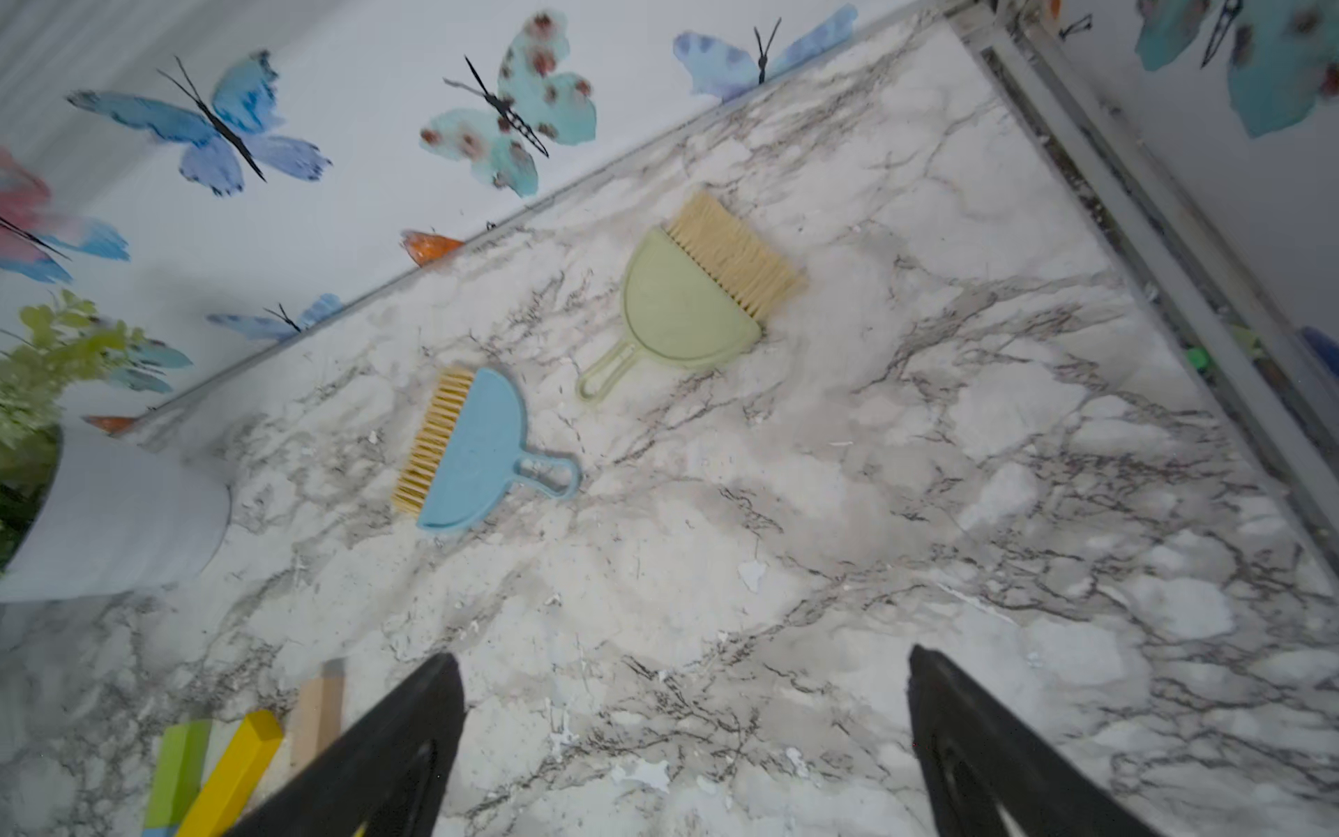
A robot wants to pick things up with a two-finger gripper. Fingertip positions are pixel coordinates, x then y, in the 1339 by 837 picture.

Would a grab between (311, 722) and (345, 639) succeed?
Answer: No

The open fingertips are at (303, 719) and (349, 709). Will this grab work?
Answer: Yes

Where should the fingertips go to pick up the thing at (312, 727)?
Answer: [[294, 725], [358, 709]]

